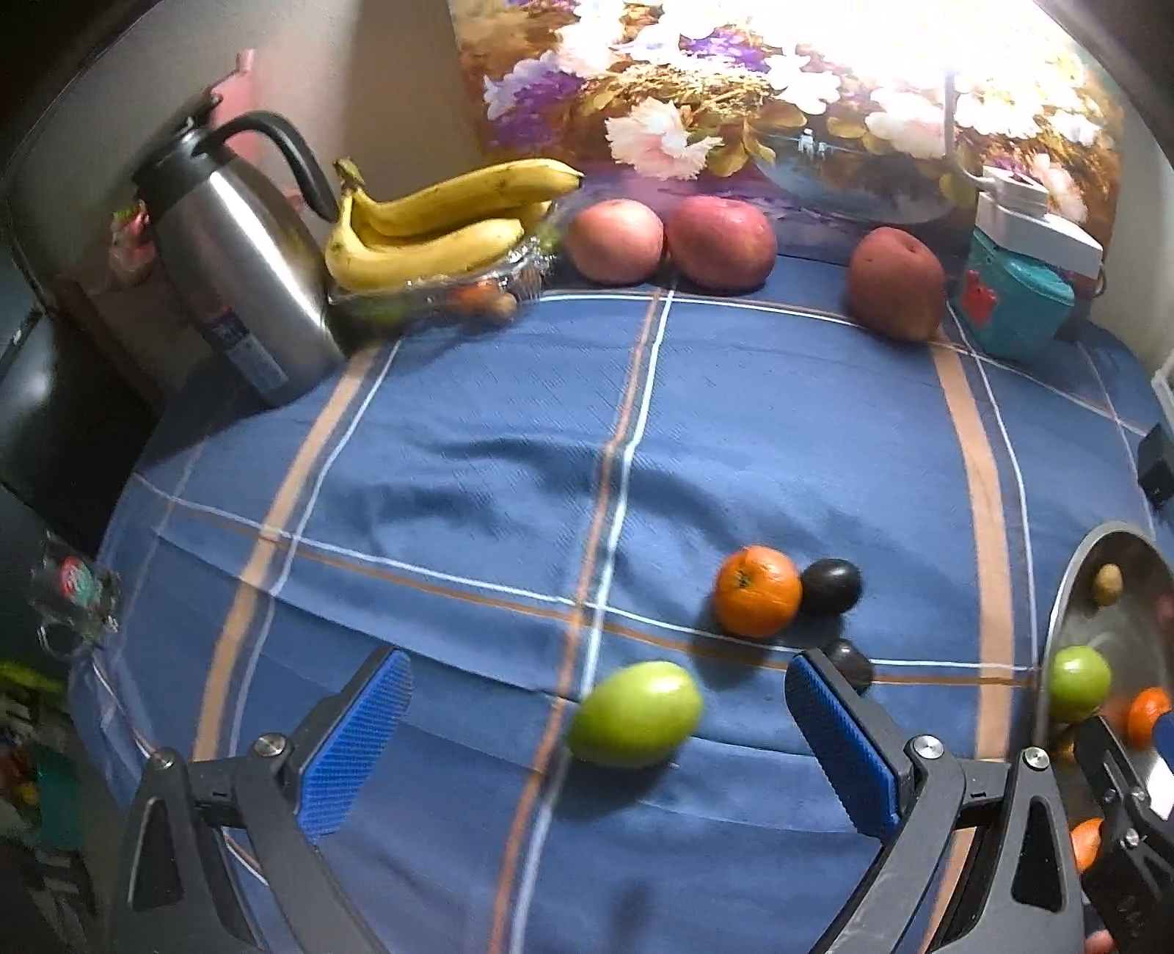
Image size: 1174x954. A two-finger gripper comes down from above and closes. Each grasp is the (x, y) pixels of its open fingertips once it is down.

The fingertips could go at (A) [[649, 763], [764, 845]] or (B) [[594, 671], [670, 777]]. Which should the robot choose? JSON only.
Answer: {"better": "B", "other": "finger_hits_object"}

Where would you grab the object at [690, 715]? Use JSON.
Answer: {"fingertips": [[586, 667], [686, 773]]}

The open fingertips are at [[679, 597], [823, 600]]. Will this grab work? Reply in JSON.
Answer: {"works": true}

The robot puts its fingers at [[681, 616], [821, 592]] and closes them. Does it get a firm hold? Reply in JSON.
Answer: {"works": true}

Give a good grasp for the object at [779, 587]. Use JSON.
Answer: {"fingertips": [[689, 605], [813, 594]]}

